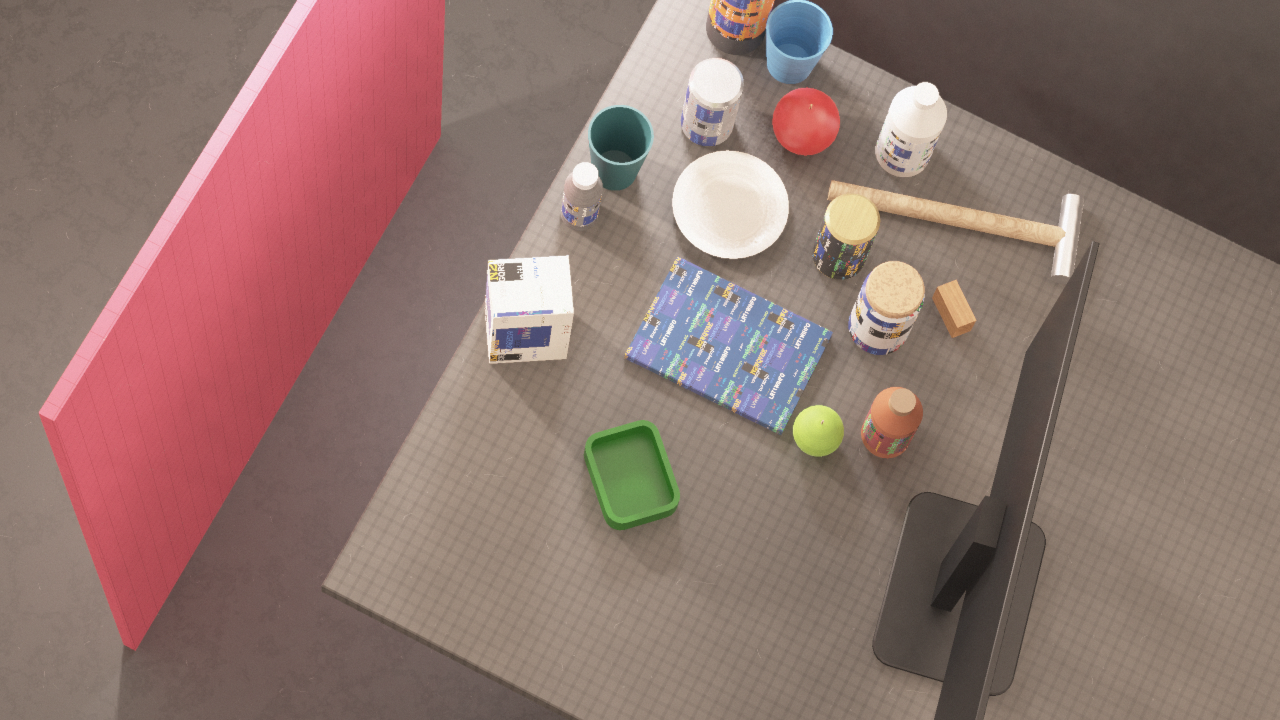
**Question:** what depth is the bottle at (581, 197) at
**Answer:** 3.40 m.

**Question:** From where this photo was taken, how far away is the cup at (796, 40)?
**Answer:** 3.58 m.

**Question:** How far are the bottle at (581, 197) and the tray at (631, 475) from each other?
**Answer:** 0.34 m.

**Question:** How far back from the lens is the can at (712, 102)?
**Answer:** 3.43 m.

